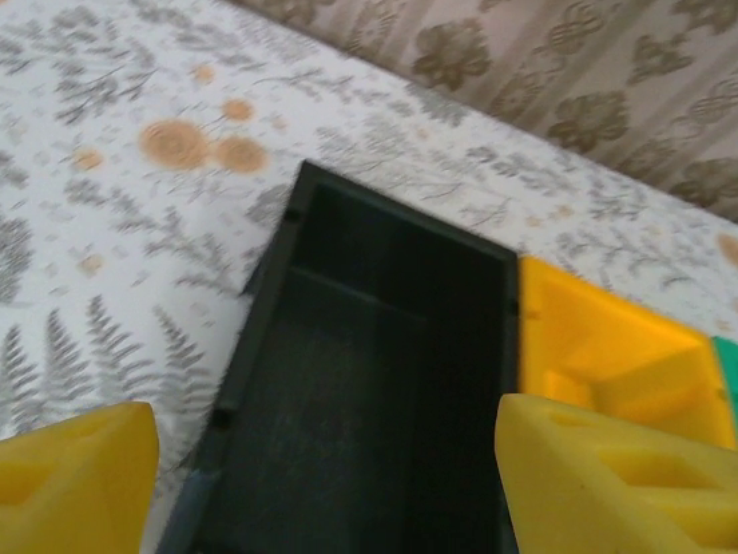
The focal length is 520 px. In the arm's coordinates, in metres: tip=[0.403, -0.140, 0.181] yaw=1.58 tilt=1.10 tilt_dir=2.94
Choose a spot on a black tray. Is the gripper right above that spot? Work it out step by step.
Black tray: pixel (346, 440)
Spot straight below the gripper: (218, 497)
Gap right in the image ≈ 0.074 m
Gap up in the image ≈ 0.036 m
Image right, in the arm's axes = (cos(yaw), sin(yaw)) = (cos(1.58), sin(1.58)) = (-0.009, 1.000)
Image up, in the arm's axes = (-sin(yaw), cos(yaw)) = (-1.000, -0.009)
Move = gap right × image right + gap up × image up = 0.074 × (-0.009, 1.000) + 0.036 × (-1.000, -0.009) = (-0.037, 0.074) m
New position = tip + move = (0.403, -0.140) + (-0.037, 0.074) = (0.366, -0.066) m
Distance to move = √((-0.037)² + 0.074²) = 0.083 m
Lined up (within 0.02 m)? 0.083 ≥ 0.02, so no
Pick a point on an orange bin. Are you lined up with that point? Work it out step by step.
Orange bin: pixel (602, 353)
Spot straight below the gripper: (218, 497)
Gap right in the image ≈ 0.220 m
Gap up in the image ≈ 0.085 m
Image right, in the arm's axes = (cos(yaw), sin(yaw)) = (cos(1.58), sin(1.58)) = (-0.009, 1.000)
Image up, in the arm's axes = (-sin(yaw), cos(yaw)) = (-1.000, -0.009)
Move = gap right × image right + gap up × image up = 0.220 × (-0.009, 1.000) + 0.085 × (-1.000, -0.009) = (-0.087, 0.219) m
New position = tip + move = (0.403, -0.140) + (-0.087, 0.219) = (0.316, 0.079) m
Distance to move = √((-0.087)² + 0.219²) = 0.236 m
Lined up (within 0.02 m)? 0.236 ≥ 0.02, so no
